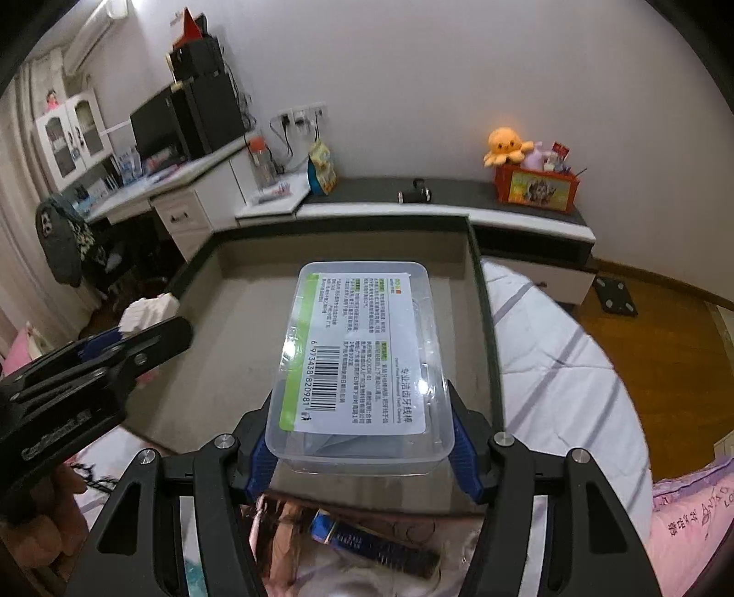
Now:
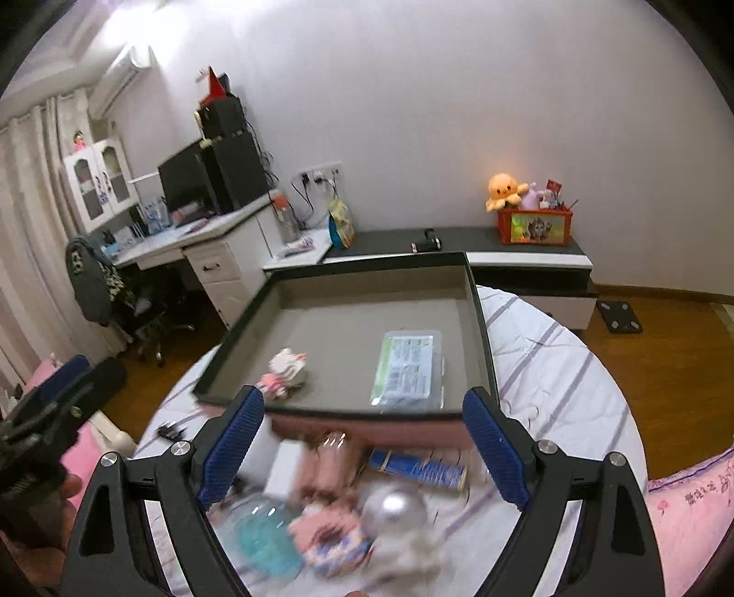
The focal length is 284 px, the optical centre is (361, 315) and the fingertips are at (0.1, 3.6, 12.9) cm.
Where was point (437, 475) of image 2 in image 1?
[400, 560]
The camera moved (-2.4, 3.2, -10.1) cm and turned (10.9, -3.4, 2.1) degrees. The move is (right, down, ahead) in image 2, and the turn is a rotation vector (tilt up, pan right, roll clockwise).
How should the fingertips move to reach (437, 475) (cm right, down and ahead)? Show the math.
In image 1: (400, 560)
Lens distortion: too large to triangulate
Depth by eye ≈ 18.3 cm
Right of the camera ≈ 5.7 cm
Down from the camera ≈ 12.1 cm
Offset = (right, down, depth) − fingertips = (5.7, 12.1, 18.3) − (0.1, 3.6, 12.9) = (5.6, 8.5, 5.4) cm
If I closed now, would that point be between the fingertips? no
